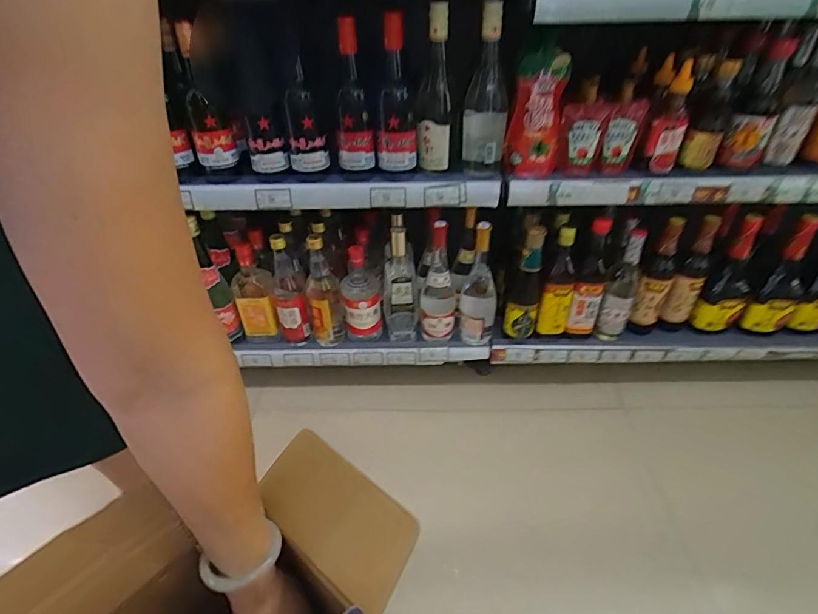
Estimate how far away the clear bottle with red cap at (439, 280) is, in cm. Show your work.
Endpoints: (438, 220), (437, 341)
Physical size ≈ 24.1 cm
Apparent size = √((438 - 437)² + (341 - 220)²) = 121 px
Focal length ≈ 450 px
Depth = focal length · physical size / apparent size = 450 · 24.1 / 121 = 89.6 cm
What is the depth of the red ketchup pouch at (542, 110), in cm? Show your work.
Endpoints: (548, 42), (525, 177)
Physical size ≈ 22.5 cm
Apparent size = √((548 - 525)² + (177 - 42)²) = 137 px
Depth = focal length · physical size / apparent size = 450 · 22.5 / 137 = 73.9 cm
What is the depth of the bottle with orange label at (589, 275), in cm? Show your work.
Endpoints: (608, 216), (577, 336)
Physical size ≈ 23.9 cm
Apparent size = √((608 - 577)² + (336 - 216)²) = 124 px
Depth = focal length · physical size / apparent size = 450 · 23.9 / 124 = 86.7 cm
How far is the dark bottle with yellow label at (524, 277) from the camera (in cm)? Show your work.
Endpoints: (538, 224), (515, 339)
Physical size ≈ 22.9 cm
Apparent size = √((538 - 515)² + (339 - 224)²) = 117 px
Depth = focal length · physical size / apparent size = 450 · 22.9 / 117 = 88.1 cm
